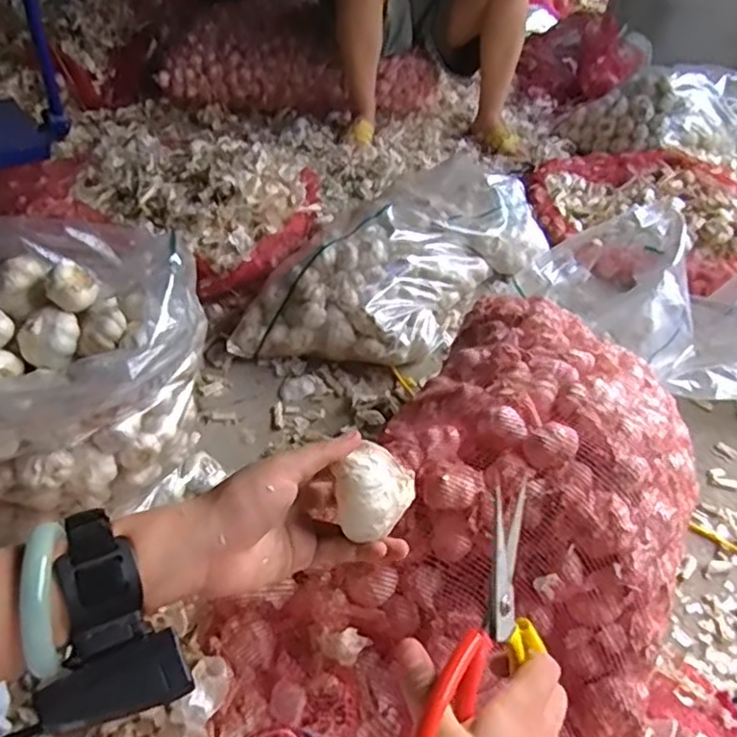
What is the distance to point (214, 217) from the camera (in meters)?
1.221

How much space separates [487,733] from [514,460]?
385 millimetres

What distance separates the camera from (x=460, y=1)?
5.535 feet

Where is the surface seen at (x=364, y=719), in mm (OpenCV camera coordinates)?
(-4, 337, 634)

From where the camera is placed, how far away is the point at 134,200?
4.105ft

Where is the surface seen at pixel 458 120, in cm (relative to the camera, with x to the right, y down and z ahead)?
(25.9, -71.3, 190.1)

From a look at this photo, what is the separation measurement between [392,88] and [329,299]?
1038 millimetres

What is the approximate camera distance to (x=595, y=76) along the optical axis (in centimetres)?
199.2

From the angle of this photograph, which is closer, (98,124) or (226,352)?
(226,352)

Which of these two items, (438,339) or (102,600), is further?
(438,339)

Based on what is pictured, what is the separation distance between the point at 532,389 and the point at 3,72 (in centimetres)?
175.9

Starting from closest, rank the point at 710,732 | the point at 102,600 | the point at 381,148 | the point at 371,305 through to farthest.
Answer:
the point at 102,600 → the point at 710,732 → the point at 371,305 → the point at 381,148

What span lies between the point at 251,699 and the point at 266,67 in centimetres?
162.7

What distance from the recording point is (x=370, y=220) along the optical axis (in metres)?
1.197

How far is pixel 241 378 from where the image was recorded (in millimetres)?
1122

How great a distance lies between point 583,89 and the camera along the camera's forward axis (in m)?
1.995

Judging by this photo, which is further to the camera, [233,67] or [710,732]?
[233,67]

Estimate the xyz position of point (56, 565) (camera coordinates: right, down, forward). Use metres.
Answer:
(-0.153, 0.097, 0.324)

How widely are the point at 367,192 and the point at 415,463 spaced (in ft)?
3.433

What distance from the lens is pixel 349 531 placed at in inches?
15.65

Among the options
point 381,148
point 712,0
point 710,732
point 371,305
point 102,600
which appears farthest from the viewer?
point 712,0

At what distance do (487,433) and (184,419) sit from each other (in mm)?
330

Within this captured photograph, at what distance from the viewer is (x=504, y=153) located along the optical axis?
1.755 metres
